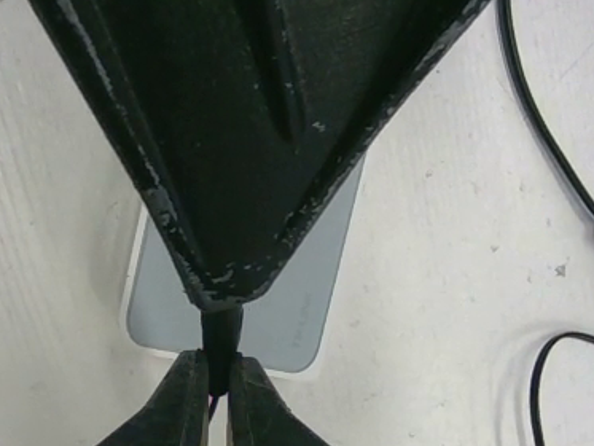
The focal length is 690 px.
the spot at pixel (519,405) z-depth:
27.9 cm
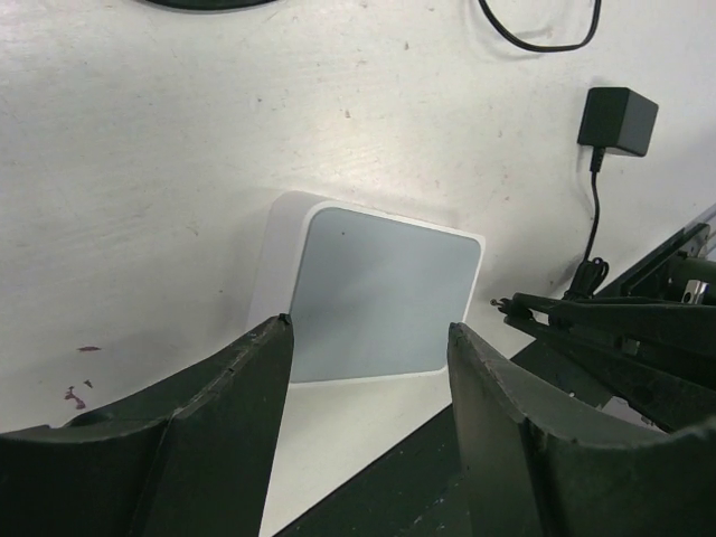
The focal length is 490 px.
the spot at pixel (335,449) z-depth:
23.1 cm
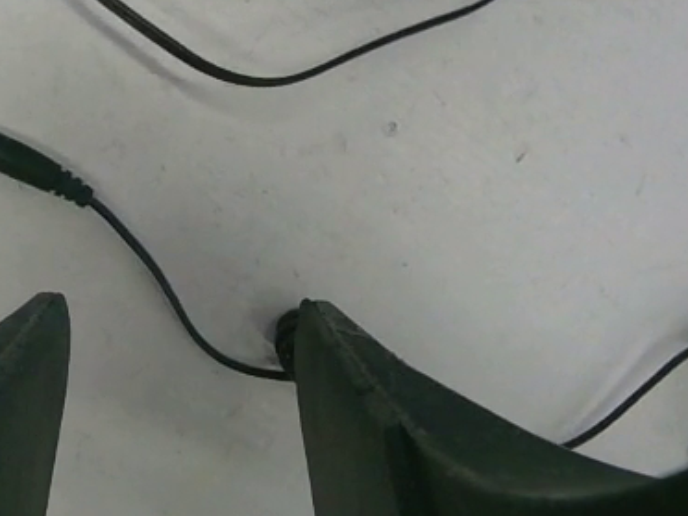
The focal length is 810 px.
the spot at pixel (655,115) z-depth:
23.3 cm
